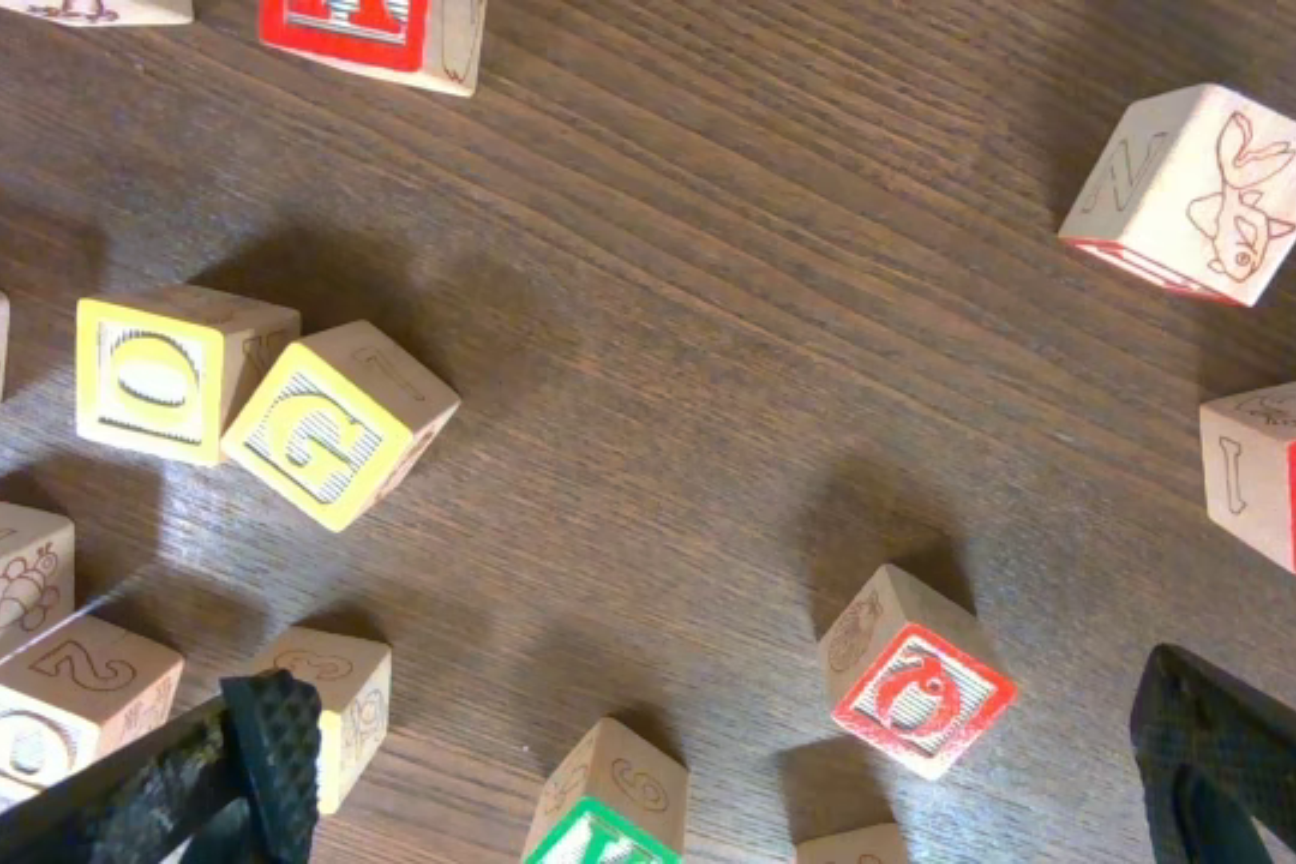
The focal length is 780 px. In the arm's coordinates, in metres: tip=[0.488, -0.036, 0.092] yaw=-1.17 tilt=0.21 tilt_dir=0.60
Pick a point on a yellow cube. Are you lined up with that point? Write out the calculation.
Yellow cube: pixel (181, 344)
Spot straight below the gripper: (717, 471)
Error right in the picture ≈ -0.108 m
Error up in the picture ≈ 0.034 m
Picture right, in the arm's axes = (cos(yaw), sin(yaw)) = (cos(-1.17), sin(-1.17)) = (0.390, -0.921)
Picture up, in the arm's axes = (-sin(yaw), cos(yaw)) = (0.921, 0.390)
Move = error right * picture right + error up * picture up = -0.108 * (0.390, -0.921) + 0.034 * (0.921, 0.390) = (-0.011, 0.113) m
Target = tip + move = (0.488, -0.036) + (-0.011, 0.113) = (0.477, 0.077) m
Length of the move = sqrt((-0.011)^2 + 0.113^2) = 0.114 m
Lined up (within 0.02 m)? 0.114 >= 0.02, so no
